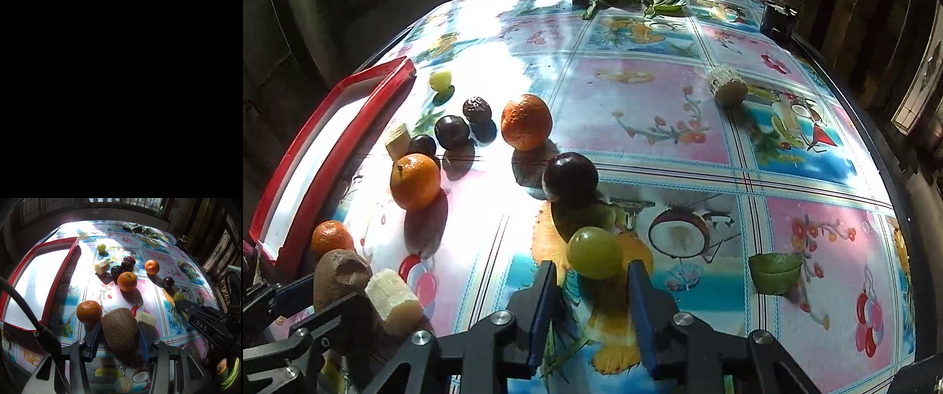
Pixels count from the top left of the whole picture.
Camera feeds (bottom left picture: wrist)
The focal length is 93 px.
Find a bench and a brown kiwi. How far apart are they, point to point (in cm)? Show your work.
Bench: at (173, 268), depth ≈ 25.1 cm
Brown kiwi: at (120, 330), depth ≈ 10.0 cm
Difference across the image ≈ 21.8 cm
Depth difference = 25.1 - 10.0 = 15.1 cm
Straight-line distance = √(difference across the image² + depth difference²) = √(21.8² + 15.1²) = 26.5 cm
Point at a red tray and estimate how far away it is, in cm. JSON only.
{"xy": [54, 284], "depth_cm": 13.3}
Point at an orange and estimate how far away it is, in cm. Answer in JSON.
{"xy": [89, 312], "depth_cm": 11.3}
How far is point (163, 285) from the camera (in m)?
0.203
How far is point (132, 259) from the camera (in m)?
0.205
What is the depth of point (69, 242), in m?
0.234
